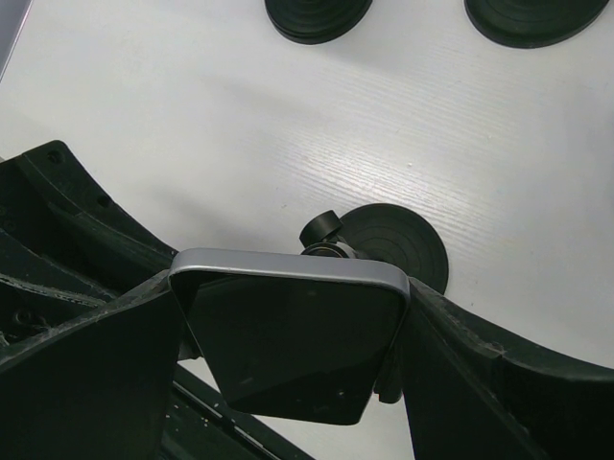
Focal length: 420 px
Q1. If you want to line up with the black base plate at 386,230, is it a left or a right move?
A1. right

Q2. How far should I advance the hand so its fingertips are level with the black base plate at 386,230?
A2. roughly 14.6 cm

